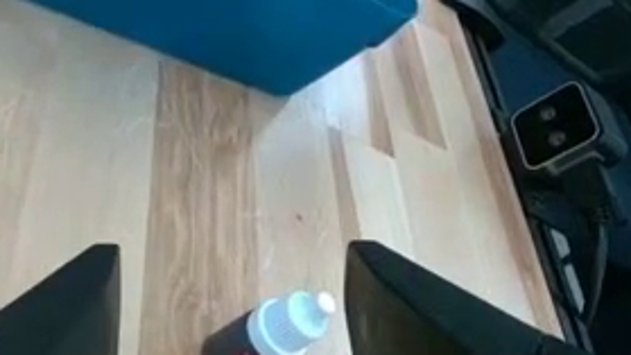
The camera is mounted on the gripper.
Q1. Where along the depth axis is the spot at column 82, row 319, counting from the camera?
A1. 0.077 metres

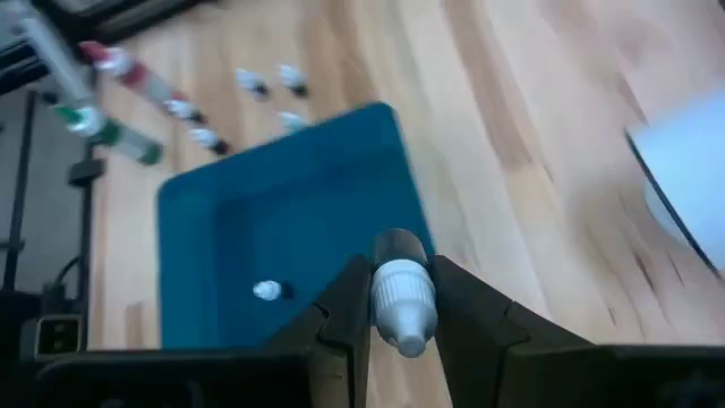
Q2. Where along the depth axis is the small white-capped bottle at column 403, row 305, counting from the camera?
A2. 0.086 metres

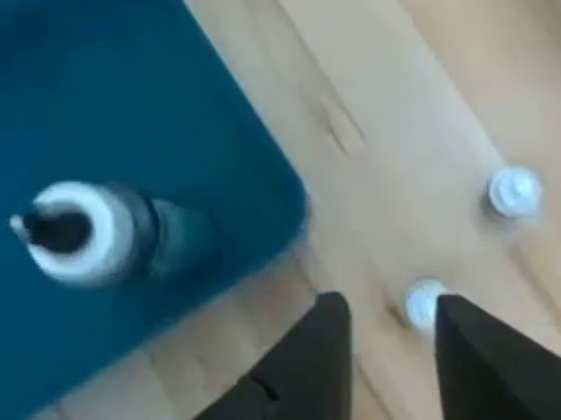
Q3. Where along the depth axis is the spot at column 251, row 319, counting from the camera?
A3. 0.272 metres

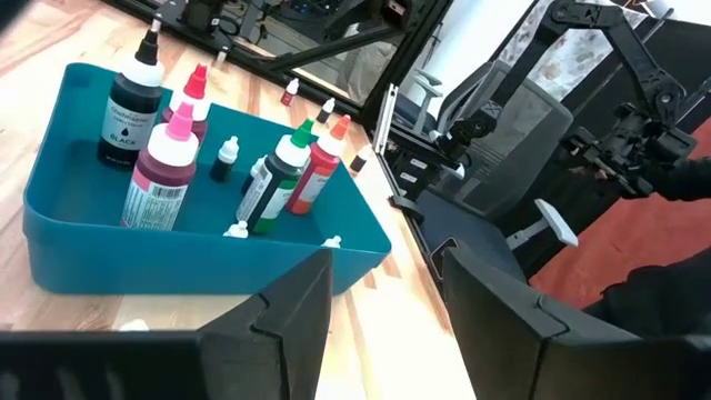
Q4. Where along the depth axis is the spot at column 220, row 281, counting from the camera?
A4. 0.263 metres

